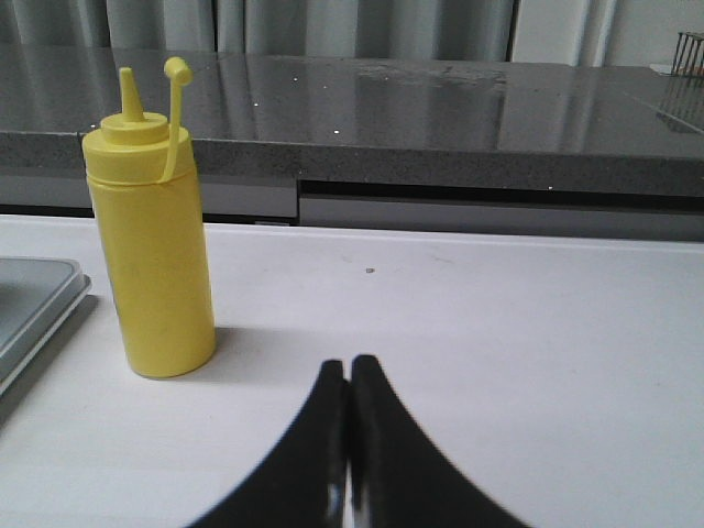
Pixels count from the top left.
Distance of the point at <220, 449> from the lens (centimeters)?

About 32.4 centimeters from the camera.

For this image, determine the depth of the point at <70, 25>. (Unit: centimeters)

I'd estimate 111.6 centimeters.

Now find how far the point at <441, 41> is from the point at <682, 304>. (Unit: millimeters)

Best guess: 771 millimeters.

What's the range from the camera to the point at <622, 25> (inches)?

Approximately 40.4 inches.

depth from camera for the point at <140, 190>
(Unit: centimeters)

Estimated at 30.5 centimeters.

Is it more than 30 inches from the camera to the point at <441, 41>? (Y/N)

Y

